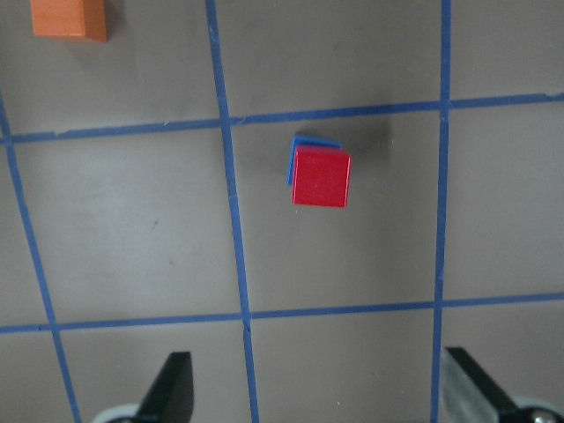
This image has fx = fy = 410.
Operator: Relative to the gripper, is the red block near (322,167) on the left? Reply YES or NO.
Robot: NO
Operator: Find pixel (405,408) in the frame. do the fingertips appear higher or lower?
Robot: higher
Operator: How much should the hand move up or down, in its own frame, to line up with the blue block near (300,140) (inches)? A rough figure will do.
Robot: 4 up
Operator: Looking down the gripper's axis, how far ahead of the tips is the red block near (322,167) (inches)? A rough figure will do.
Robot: 8
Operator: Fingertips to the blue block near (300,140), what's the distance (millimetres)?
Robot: 276
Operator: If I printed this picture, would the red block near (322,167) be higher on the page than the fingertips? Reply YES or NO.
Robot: YES
